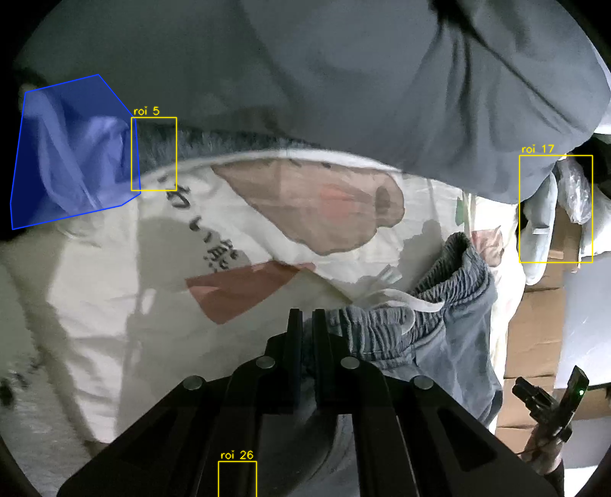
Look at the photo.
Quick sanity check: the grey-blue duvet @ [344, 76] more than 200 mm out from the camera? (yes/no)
no

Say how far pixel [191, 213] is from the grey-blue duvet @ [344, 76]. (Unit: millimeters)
Pixel [191, 213] and the grey-blue duvet @ [344, 76] are 136 mm apart.

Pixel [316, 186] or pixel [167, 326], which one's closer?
Of the two, pixel [167, 326] and pixel [316, 186], the one nearest the camera is pixel [167, 326].

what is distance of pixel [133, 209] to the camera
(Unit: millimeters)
The camera is separated from pixel [133, 209] by 118 mm.

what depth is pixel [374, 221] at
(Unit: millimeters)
The distance between the lens and pixel [374, 221] is 234 mm.

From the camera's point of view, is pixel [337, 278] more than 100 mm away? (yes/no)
yes

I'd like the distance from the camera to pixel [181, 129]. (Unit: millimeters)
In camera coordinates, pixel [181, 129] has a depth of 146 mm.

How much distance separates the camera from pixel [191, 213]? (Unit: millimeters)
The camera sees pixel [191, 213] at a depth of 143 mm.

